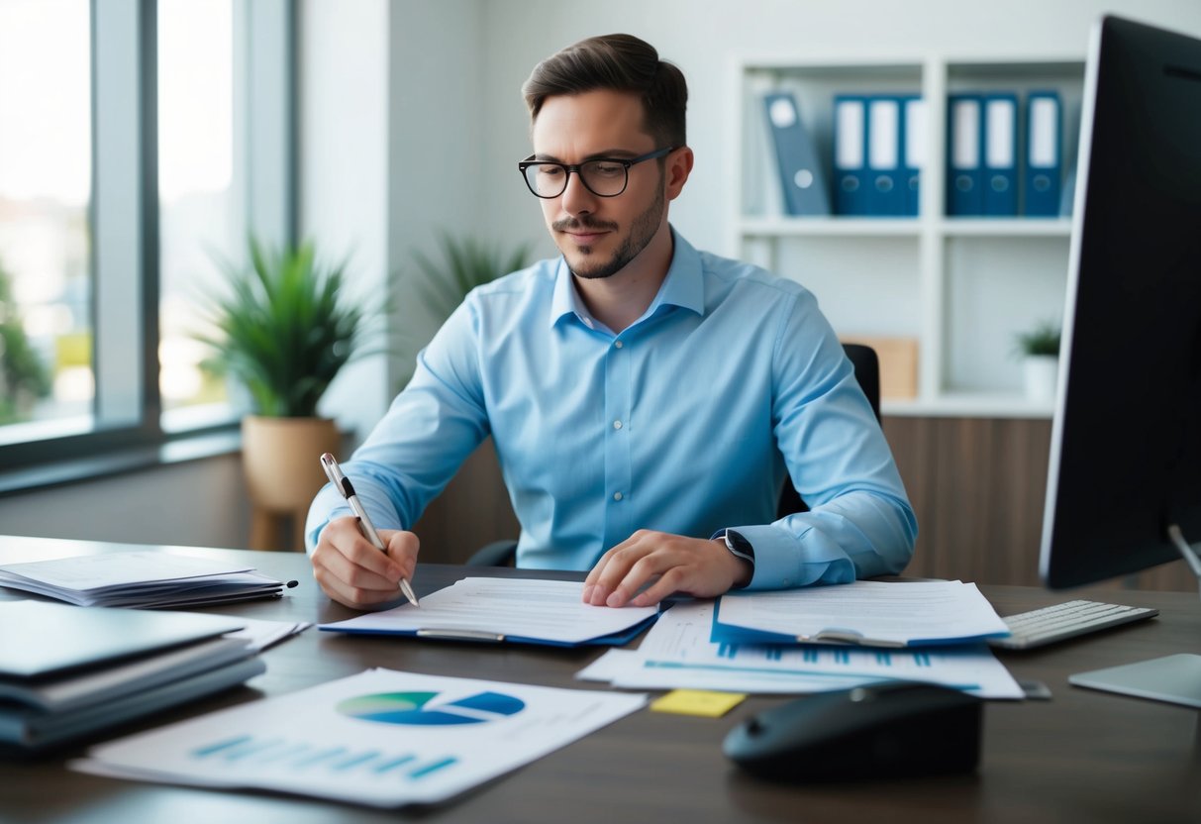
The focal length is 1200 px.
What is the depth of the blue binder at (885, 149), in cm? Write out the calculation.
Endpoints: (884, 97), (885, 216)
Physical size: about 33.8 cm
Size in pixels = sqrt((885 - 884)^2 + (216 - 97)^2) = 119 px
Distance from the camera = focal length * physical size / size in pixels = 1200 * 33.8 / 119 = 340.8 cm
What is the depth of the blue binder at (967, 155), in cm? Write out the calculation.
Endpoints: (964, 95), (964, 215)
Physical size: about 34.1 cm
Size in pixels = 215 - 95 = 120 px
Distance from the camera = focal length * physical size / size in pixels = 1200 * 34.1 / 120 = 341.0 cm
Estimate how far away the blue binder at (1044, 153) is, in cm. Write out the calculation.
Endpoints: (1045, 91), (1041, 216)
Physical size: about 35.0 cm
Size in pixels = sqrt((1045 - 1041)^2 + (216 - 91)^2) = 125 px
Distance from the camera = focal length * physical size / size in pixels = 1200 * 35.0 / 125 = 336.0 cm
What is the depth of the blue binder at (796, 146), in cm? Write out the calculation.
Endpoints: (783, 91), (809, 216)
Physical size: about 36.5 cm
Size in pixels = sqrt((809 - 783)^2 + (216 - 91)^2) = 128 px
Distance from the camera = focal length * physical size / size in pixels = 1200 * 36.5 / 128 = 342.2 cm
